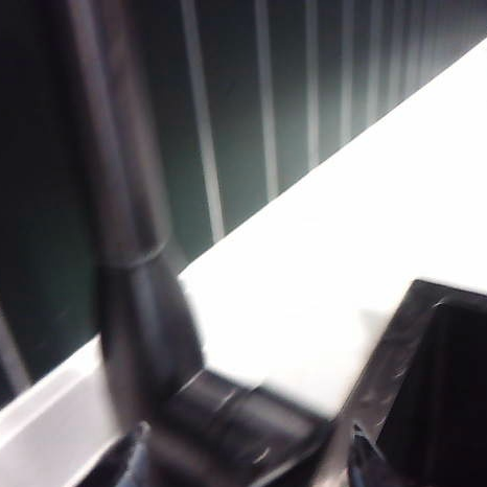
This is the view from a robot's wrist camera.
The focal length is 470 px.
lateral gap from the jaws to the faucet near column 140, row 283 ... 4.3 cm to the left
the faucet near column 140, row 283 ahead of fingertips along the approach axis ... 7.0 cm
